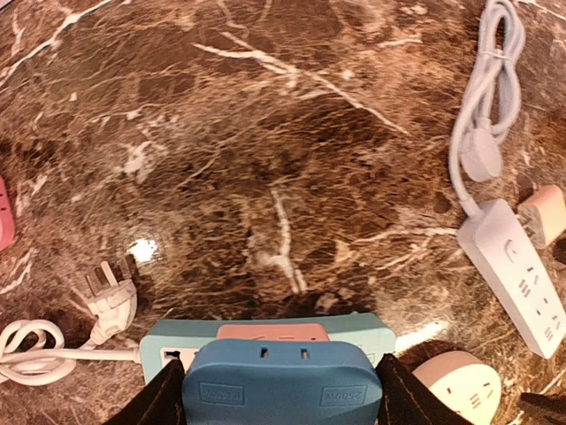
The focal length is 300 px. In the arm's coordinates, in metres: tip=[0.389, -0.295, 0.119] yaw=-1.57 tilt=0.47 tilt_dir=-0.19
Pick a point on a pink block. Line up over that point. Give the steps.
Pink block: pixel (309, 332)
Going straight down, the gripper lands at: (282, 374)
Error right in the image ≈ 0.019 m
Error up in the image ≈ -0.006 m, ignoring height (the point only appears above the landing spot because of the viewpoint)
Image right, in the arm's axes = (cos(yaw), sin(yaw)) = (cos(-1.57), sin(-1.57)) = (0.001, -1.000)
Image up, in the arm's axes = (-sin(yaw), cos(yaw)) = (1.000, 0.001)
Move = error right × image right + error up × image up = 0.019 × (0.001, -1.000) + (-0.006) × (1.000, 0.001) = (-0.006, -0.019) m
Goal = tip + move = (0.389, -0.295) + (-0.006, -0.019) = (0.383, -0.314) m
Length of the move = √((-0.006)² + (-0.019)²) = 0.01992 m
Lined up before moving (within 0.02 m)? 0.01992 < 0.02, so yes
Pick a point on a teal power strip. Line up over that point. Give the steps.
Teal power strip: pixel (363, 329)
Going straight down, the gripper lands at: (282, 374)
Error right in the image ≈ 0.054 m
Error up in the image ≈ -0.013 m, ignoring height (the point only appears above the landing spot because of the viewpoint)
Image right, in the arm's axes = (cos(yaw), sin(yaw)) = (cos(-1.57), sin(-1.57)) = (0.001, -1.000)
Image up, in the arm's axes = (-sin(yaw), cos(yaw)) = (1.000, 0.001)
Move = error right × image right + error up × image up = 0.054 × (0.001, -1.000) + (-0.013) × (1.000, 0.001) = (-0.013, -0.054) m
Goal = tip + move = (0.389, -0.295) + (-0.013, -0.054) = (0.376, -0.349) m
Length of the move = √((-0.013)² + (-0.054)²) = 0.056 m
Lined up before moving (within 0.02 m)? 0.056 ≥ 0.02, so no
